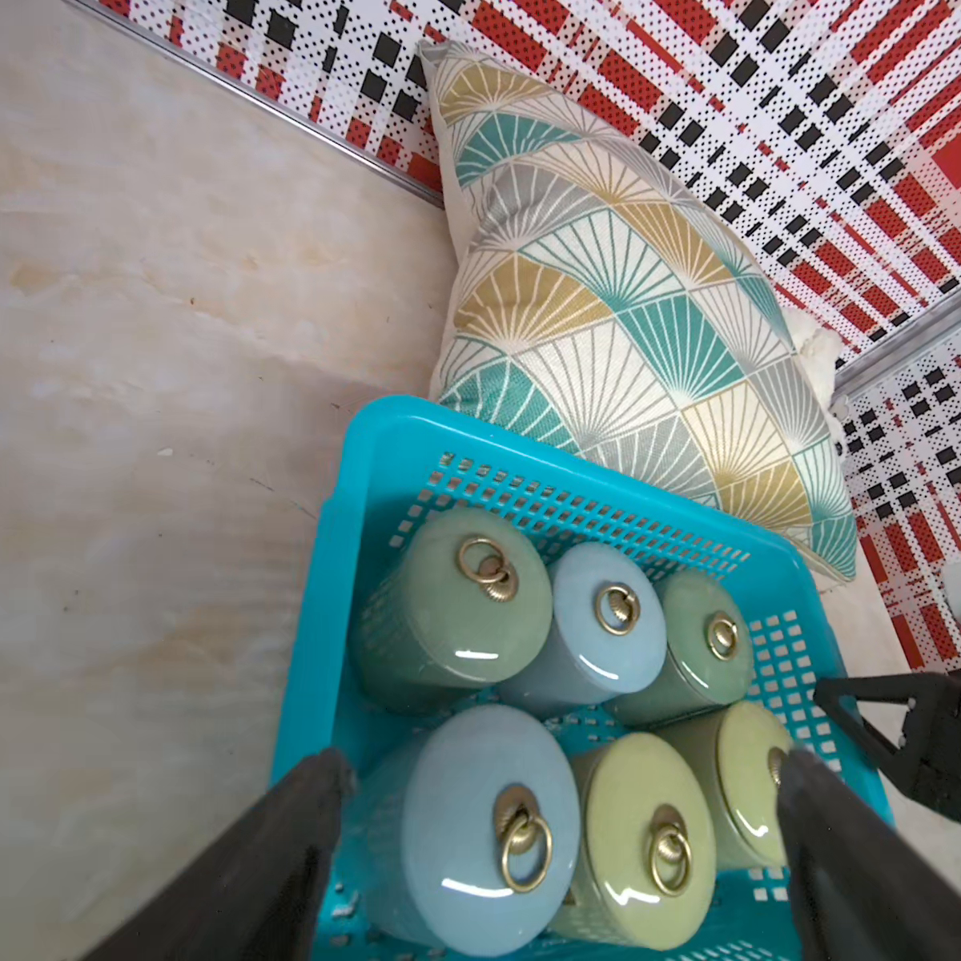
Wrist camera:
- depth of the green canister at (453, 622)
Report lengths in millimeters. Leave out the unit.
= 235
- The yellow-green canister at (645, 872) — how much sideways and how much up or down to line up in millimeters? Leave out the unit. Count right and down as positive.
= 40, 160
- How much lateral travel brings the tool tip in line with the green canister at (453, 622) in millimeters? Leave out the unit. Positive means right.
= -43
- With respect to the gripper, is the blue-grey canister at (603, 652) located on the left or on the right?
= right
- Can you confirm the basket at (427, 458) lies to the right of the end effector?
= No
- How far forward along the approach axis does the basket sit relative to the gripper's fingertips in millimeters? Leave out the unit.
= 180
- Moving forward 40 millimetres along where it's aimed, does the hand stay short of the yellow-green canister at (645, 872)?
= Yes
